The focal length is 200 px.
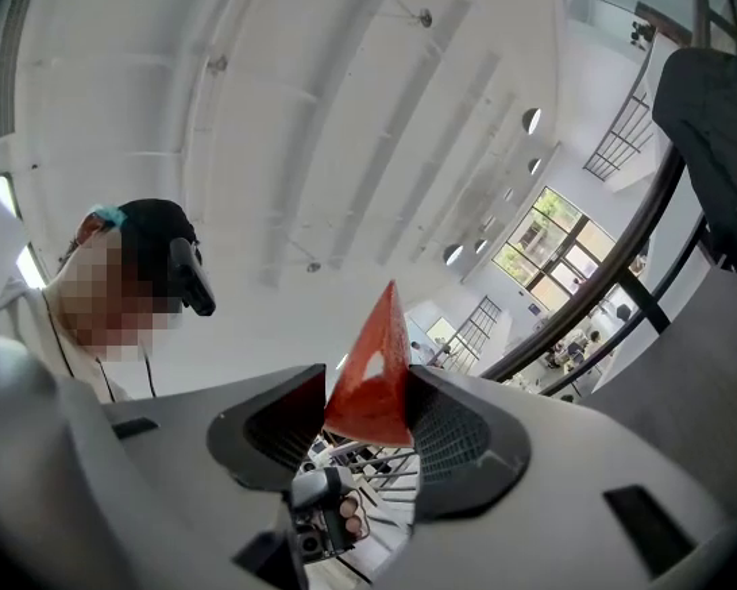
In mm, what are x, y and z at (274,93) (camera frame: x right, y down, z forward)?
(-877, -1817, 1233)

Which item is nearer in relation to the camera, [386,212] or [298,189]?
[298,189]

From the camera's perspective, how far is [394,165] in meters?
2.988

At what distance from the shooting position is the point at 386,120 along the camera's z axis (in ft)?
7.523

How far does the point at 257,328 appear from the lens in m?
2.999

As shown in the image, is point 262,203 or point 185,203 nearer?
point 185,203

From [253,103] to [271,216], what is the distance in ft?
4.368

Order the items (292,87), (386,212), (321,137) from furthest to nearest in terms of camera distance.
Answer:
(386,212)
(321,137)
(292,87)

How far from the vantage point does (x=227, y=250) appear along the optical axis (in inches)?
83.42

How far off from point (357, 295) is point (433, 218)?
2.742 metres

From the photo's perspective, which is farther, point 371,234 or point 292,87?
point 371,234

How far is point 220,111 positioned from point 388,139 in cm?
235.0

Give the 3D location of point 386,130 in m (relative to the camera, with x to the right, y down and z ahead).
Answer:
(0.277, -2.408, 2.418)

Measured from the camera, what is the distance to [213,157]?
4.168ft

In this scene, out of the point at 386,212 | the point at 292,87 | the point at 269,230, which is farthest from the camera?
the point at 386,212

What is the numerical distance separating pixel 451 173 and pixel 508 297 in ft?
15.973

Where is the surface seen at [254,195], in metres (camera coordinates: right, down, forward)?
(-1.280, -1.083, 1.916)

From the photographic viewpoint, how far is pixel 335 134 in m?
2.010

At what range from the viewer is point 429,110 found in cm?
242.5

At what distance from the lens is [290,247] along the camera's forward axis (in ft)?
9.364

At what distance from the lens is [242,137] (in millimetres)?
1357

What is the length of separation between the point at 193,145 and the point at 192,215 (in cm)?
66.6

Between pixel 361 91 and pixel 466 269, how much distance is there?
663.1cm
